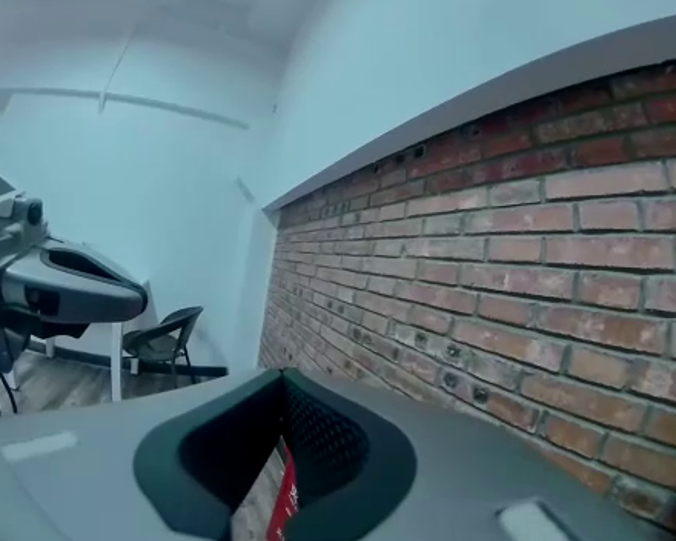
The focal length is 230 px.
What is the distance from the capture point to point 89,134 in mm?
941

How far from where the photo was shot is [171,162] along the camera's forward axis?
4.339ft

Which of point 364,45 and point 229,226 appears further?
point 229,226

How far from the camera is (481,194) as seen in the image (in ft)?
1.62

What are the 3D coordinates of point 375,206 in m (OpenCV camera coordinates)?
(0.135, -0.221, 0.803)

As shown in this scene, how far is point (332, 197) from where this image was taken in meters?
1.06

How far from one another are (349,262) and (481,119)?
618 mm

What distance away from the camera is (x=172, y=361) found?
111.2cm

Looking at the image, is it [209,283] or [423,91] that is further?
[209,283]

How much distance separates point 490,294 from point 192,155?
75.67 inches

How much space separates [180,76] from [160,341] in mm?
2115

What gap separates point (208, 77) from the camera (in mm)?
1372

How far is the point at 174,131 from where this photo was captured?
1.30 m

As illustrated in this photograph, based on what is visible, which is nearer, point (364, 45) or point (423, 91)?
point (423, 91)

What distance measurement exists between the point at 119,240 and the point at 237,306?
1022mm

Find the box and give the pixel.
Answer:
(284,494)

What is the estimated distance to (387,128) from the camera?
0.56 metres

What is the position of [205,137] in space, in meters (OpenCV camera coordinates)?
(-1.000, -1.049, 1.439)
